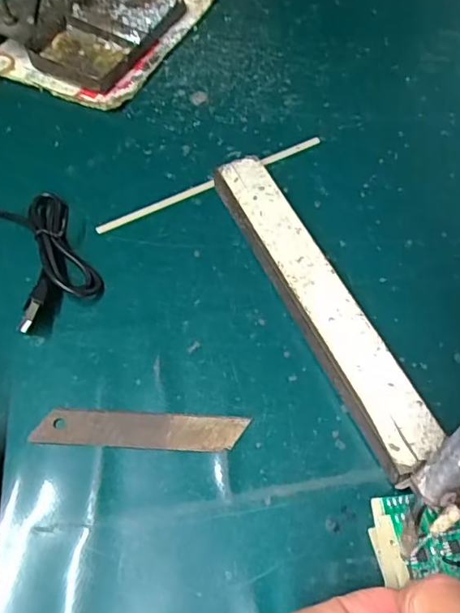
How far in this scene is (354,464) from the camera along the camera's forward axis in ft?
0.797

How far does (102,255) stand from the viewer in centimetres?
31.4

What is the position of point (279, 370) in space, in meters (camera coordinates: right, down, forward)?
(0.025, 0.032, 0.270)

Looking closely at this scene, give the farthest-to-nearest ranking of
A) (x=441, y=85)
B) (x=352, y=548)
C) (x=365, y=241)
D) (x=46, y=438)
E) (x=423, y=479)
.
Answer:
(x=441, y=85) → (x=365, y=241) → (x=46, y=438) → (x=352, y=548) → (x=423, y=479)

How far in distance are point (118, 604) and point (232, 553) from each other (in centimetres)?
4.9

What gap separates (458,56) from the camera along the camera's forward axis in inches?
15.86

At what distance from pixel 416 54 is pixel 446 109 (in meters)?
0.058

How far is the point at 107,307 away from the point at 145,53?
211 mm

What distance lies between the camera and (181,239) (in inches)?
12.56

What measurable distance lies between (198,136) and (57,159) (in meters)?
0.091

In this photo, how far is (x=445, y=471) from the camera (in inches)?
6.92

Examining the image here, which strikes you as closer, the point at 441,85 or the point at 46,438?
the point at 46,438

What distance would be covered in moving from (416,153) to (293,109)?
0.087 metres

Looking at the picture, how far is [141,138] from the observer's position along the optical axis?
1.195 feet

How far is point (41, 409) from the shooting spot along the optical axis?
264 mm

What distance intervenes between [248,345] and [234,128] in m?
0.164

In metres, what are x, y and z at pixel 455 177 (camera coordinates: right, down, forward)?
(0.137, -0.079, 0.334)

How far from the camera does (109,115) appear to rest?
379mm

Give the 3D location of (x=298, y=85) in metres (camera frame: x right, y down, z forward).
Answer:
(0.047, -0.153, 0.386)

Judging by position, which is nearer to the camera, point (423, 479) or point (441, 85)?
point (423, 479)

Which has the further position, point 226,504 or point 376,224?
point 376,224

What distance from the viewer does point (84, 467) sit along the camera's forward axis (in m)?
0.248

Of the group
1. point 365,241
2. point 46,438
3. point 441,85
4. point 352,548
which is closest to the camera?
point 352,548
